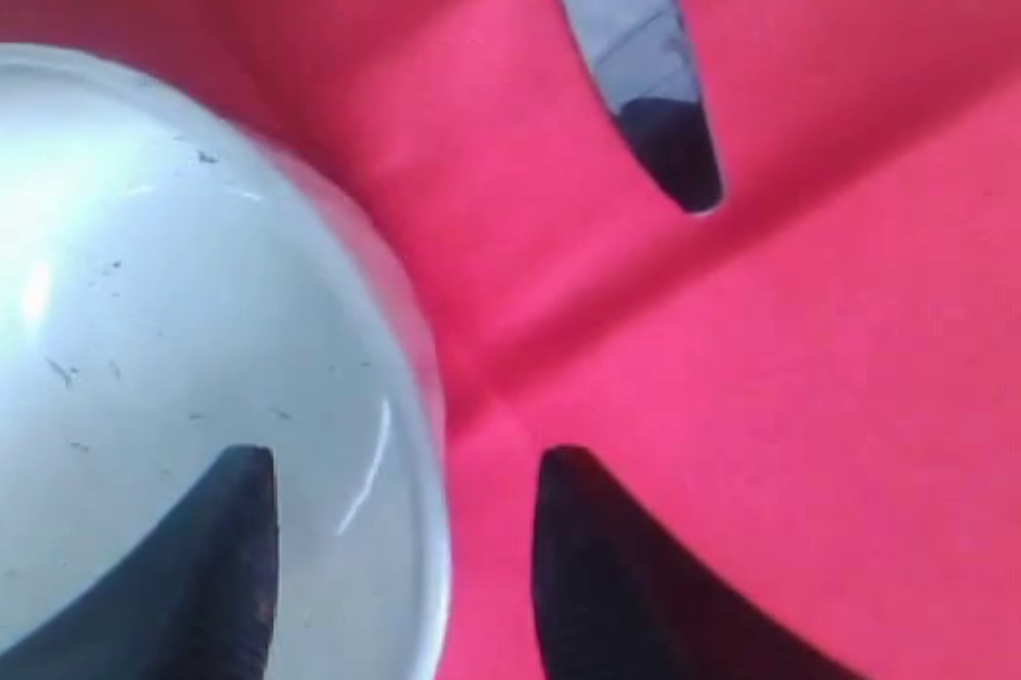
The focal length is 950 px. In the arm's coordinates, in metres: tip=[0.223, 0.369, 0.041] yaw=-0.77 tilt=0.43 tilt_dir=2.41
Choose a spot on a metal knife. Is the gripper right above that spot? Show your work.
Metal knife: pixel (617, 2)
Where the gripper would land: (411, 484)
Gap right in the picture ≈ 0.009 m
Gap up in the picture ≈ 0.056 m
Picture right, in the arm's axes = (cos(yaw), sin(yaw)) = (cos(-0.77), sin(-0.77)) = (0.718, -0.696)
Picture up, in the arm's axes = (-sin(yaw), cos(yaw)) = (0.696, 0.718)
Move = gap right · picture right + gap up · picture up = 0.009 · (0.718, -0.696) + 0.056 · (0.696, 0.718) = (0.045, 0.034) m
Goal = tip + move = (0.223, 0.369) + (0.045, 0.034) = (0.268, 0.403) m
Length of the move = √(0.045² + 0.034²) = 0.056 m
Lined up (within 0.02 m)? 0.056 ≥ 0.02, so no
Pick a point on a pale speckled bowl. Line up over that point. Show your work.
Pale speckled bowl: pixel (76, 384)
Where the gripper would land: (411, 484)
Gap right in the picture ≈ -0.090 m
Gap up in the picture ≈ -0.026 m (as if seen from straight overhead; perspective puts the point's pixel above the landing spot)
Picture right, in the arm's axes = (cos(yaw), sin(yaw)) = (cos(-0.77), sin(-0.77)) = (0.718, -0.696)
Picture up, in the arm's axes = (-sin(yaw), cos(yaw)) = (0.696, 0.718)
Move = gap right · picture right + gap up · picture up = -0.090 · (0.718, -0.696) + (-0.026) · (0.696, 0.718) = (-0.083, 0.044) m
Goal = tip + move = (0.223, 0.369) + (-0.083, 0.044) = (0.140, 0.413) m
Length of the move = √((-0.083)² + 0.044²) = 0.094 m
Lined up before moving (within 0.02 m)? 0.094 ≥ 0.02, so no
